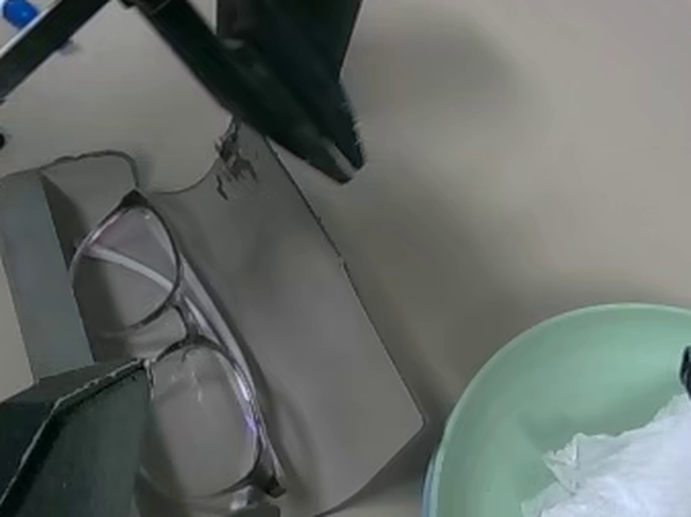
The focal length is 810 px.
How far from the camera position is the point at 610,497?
0.269 m

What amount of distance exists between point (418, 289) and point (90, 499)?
25.9cm

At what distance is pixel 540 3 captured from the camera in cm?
48.4

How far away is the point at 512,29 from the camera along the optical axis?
460 millimetres

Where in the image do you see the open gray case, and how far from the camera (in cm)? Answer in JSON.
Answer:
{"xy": [336, 356], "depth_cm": 29.0}

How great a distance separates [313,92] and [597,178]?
8.68 inches

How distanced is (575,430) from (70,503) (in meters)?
0.245

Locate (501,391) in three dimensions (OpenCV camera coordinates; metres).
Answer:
(0.055, 0.048, 0.286)

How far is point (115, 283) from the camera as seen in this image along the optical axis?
0.298m

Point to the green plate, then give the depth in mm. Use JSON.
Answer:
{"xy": [579, 397], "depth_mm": 299}

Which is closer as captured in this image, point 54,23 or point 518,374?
point 54,23

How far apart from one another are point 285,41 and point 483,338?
159mm

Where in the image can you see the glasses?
(172, 368)

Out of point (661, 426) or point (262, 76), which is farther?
point (661, 426)

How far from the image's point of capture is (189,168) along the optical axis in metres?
0.347

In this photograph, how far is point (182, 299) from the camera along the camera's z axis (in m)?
0.299

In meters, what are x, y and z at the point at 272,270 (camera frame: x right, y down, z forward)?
(-0.028, 0.005, 0.309)

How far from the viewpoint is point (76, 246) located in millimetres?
299

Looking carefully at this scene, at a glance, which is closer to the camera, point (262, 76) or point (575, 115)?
point (262, 76)

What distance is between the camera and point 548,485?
275mm
